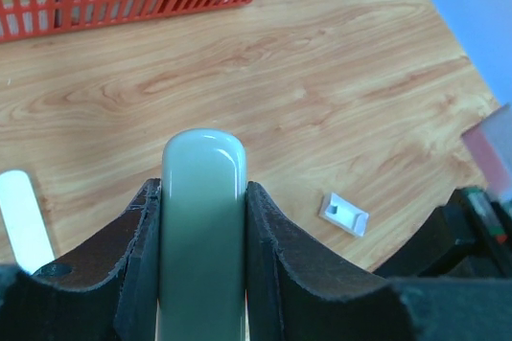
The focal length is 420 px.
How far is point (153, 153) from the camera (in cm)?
44.4
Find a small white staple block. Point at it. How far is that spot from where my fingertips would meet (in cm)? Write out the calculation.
Where the fingertips would meet: pixel (205, 188), depth: about 14.9 cm
Small white staple block: pixel (341, 213), depth: about 48.7 cm
Ahead = object depth - fingertip depth = 48.7 - 14.9 = 33.8 cm
Right of the fingertips: about 15.7 cm
Down from the fingertips: about 6.9 cm
Total distance = sqrt(ahead^2 + right^2 + down^2) = sqrt(33.8^2 + 15.7^2 + 6.9^2) = 37.9 cm
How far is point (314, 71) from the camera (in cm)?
56.2
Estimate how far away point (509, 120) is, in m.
0.155
